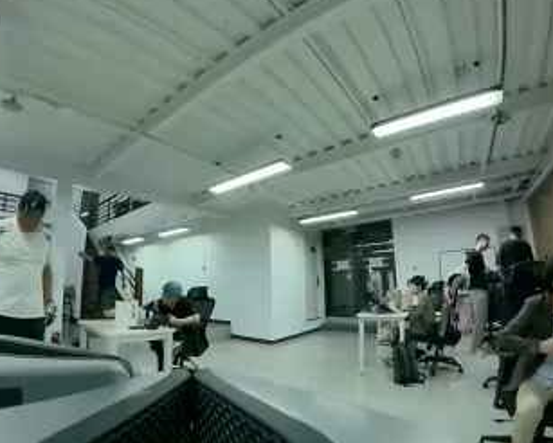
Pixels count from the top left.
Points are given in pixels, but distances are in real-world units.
What's the as-the-crow-flies distance from the spot at pixel (330, 146) to the spot at pixel (344, 144)? Around 19 centimeters.
What's the as-the-crow-flies distance from the spot at pixel (287, 303) to the spot at pixel (308, 339)? Around 88 centimeters.
What's the as-the-crow-flies distance from the spot at pixel (217, 175) to the spot at pixel (316, 146)? Around 162 centimeters.
If I'm looking through this camera, how far away is the spot at pixel (330, 146)? Around 366 centimeters.
Which has the larger distance to the camera, the spot at pixel (391, 227) or the spot at pixel (316, 146)? The spot at pixel (391, 227).
What's the depth of the spot at pixel (344, 144) in this frame? Around 359 centimeters.
